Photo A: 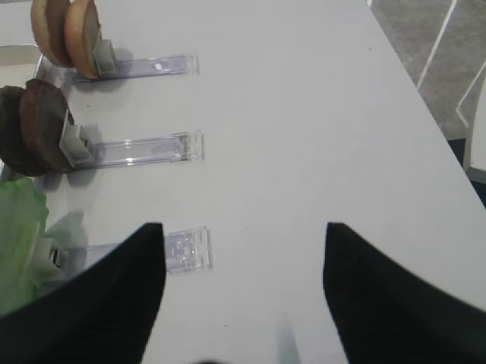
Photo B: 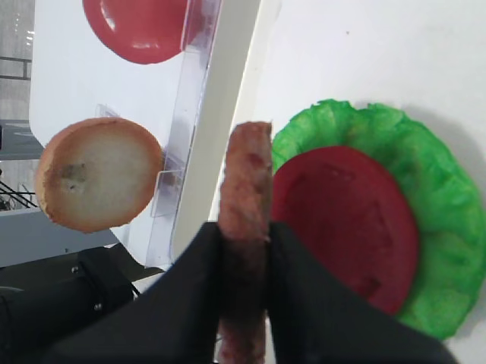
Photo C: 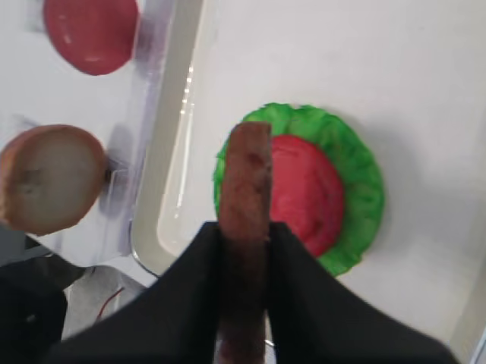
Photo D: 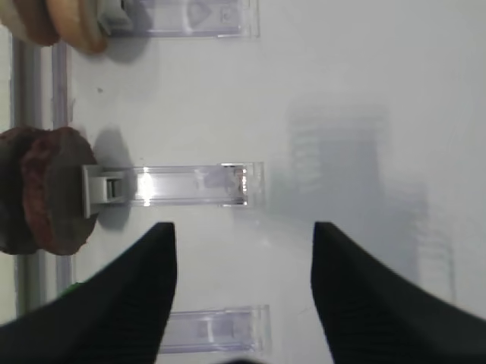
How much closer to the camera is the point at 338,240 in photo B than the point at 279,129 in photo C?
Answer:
8.5 cm
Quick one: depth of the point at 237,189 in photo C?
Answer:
10.3 cm
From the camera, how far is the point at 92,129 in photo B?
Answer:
27.0 cm
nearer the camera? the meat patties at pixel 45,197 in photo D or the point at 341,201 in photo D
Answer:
the meat patties at pixel 45,197 in photo D
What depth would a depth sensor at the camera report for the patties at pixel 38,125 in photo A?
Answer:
33.2 cm
